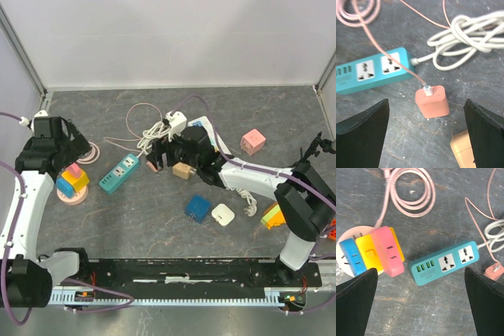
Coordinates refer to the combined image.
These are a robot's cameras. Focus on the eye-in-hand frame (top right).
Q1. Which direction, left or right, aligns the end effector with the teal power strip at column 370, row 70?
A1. That's left.

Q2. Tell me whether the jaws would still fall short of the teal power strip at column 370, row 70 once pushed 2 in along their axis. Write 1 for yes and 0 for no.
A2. 1

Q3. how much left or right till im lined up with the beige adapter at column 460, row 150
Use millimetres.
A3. 41 mm right, roughly.

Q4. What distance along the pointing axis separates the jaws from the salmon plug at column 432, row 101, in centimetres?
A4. 3.2 cm along the approach axis.

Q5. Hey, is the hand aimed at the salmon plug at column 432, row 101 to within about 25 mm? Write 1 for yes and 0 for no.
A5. 0

